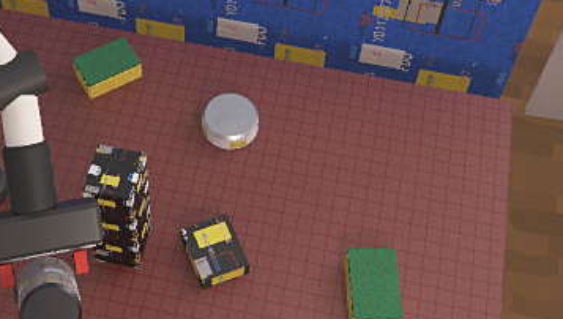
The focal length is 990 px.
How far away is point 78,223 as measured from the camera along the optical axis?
107.8cm

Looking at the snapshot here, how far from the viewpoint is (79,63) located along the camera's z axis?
151.3 centimetres

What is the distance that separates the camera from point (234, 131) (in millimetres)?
1472

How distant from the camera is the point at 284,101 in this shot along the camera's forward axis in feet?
5.083

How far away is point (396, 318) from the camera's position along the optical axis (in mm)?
1332

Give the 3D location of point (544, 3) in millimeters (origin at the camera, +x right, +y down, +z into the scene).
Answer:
(731, -432, 2762)

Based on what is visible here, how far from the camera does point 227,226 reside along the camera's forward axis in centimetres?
139.7

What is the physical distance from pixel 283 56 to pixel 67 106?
0.435 meters

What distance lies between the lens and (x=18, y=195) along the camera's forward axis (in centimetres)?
106.0

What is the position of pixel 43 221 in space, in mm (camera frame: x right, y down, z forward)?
(-257, 67, 1068)

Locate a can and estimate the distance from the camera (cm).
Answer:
[229, 120], 148.2 cm

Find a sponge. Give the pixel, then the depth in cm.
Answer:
(372,289), 135.0 cm

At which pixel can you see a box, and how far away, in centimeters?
(120,204), 123.2 centimeters

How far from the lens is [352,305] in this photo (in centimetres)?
133.7
